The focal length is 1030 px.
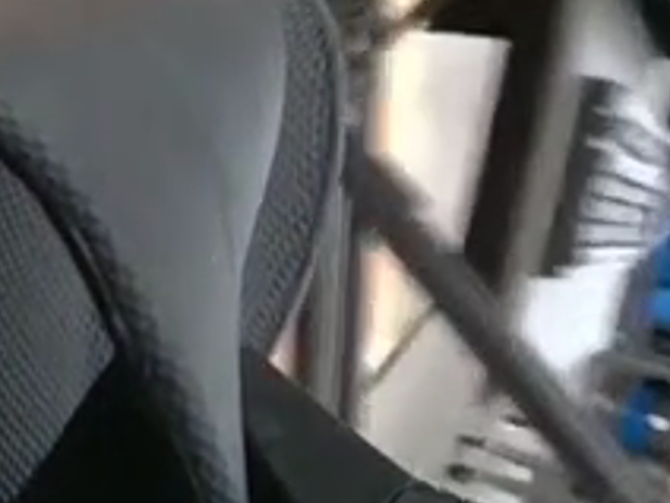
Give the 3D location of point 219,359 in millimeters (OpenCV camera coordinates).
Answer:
(-10, 9, 84)

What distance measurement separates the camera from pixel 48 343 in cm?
14.5

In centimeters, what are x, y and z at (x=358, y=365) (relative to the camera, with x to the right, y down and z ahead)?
(1.1, 7.4, 68.8)

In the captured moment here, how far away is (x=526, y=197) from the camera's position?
818mm

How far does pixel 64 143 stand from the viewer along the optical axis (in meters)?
0.072

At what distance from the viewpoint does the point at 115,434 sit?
81 mm

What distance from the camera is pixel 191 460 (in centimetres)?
7.4

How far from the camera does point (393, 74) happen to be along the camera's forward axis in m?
0.638

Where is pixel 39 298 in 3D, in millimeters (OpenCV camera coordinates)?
(-43, 7, 143)

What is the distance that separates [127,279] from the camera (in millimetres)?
72

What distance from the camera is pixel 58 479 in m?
0.073

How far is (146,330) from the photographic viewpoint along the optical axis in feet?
0.237
